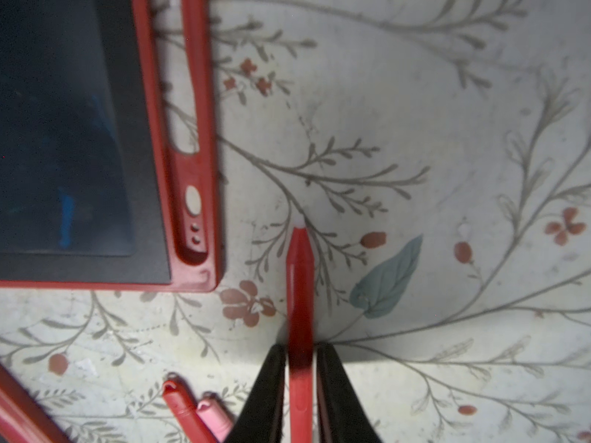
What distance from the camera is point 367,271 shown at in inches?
3.33

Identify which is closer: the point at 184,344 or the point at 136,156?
the point at 136,156

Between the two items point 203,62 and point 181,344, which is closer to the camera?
point 203,62

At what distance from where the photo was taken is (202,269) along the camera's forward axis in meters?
0.082

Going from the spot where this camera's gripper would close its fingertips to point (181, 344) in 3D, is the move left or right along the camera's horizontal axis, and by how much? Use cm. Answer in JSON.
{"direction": "left", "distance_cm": 4.7}

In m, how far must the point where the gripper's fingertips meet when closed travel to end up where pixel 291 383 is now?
0.011

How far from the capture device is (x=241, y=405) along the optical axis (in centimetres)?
10.6

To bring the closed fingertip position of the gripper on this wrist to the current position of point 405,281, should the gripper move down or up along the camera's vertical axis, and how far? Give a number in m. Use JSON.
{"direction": "up", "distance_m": 0.029}

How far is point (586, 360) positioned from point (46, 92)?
0.201 meters

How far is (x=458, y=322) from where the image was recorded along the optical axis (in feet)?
0.295

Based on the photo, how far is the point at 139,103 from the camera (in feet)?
0.222

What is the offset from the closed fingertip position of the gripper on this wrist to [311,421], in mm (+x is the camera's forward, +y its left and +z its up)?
(8, -2, -28)

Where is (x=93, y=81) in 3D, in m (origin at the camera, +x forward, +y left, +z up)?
(0.067, 0.053, 0.034)

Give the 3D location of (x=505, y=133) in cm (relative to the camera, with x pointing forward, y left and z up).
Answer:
(6.9, -6.1, 2.4)

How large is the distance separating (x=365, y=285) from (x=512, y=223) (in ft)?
0.167

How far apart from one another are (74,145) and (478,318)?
5.56 inches

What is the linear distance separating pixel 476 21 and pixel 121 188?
0.348ft

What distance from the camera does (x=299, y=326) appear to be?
8.8cm

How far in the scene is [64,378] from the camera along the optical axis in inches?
4.07

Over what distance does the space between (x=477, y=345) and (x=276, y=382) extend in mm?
77

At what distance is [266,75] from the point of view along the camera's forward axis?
0.218 feet

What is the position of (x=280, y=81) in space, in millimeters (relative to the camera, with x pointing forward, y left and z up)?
(67, 4, 36)

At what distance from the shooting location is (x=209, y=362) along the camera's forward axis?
0.325ft

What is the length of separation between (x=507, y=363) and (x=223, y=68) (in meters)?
0.140

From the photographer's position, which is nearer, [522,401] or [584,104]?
[584,104]
